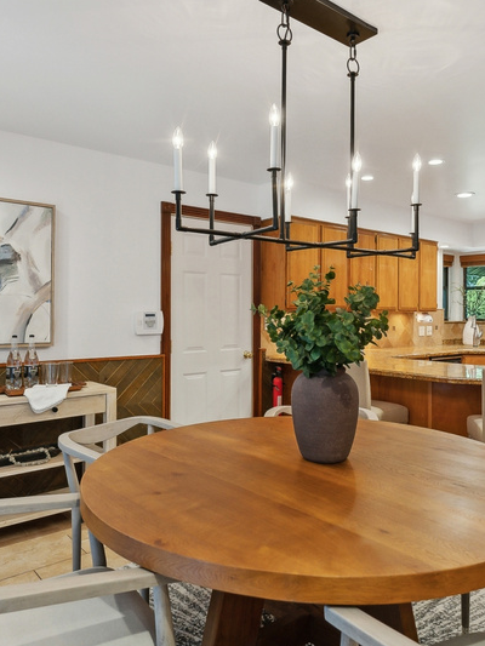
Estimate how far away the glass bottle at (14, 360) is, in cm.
315.2
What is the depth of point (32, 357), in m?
3.249
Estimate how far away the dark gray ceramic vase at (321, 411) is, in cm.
164.6
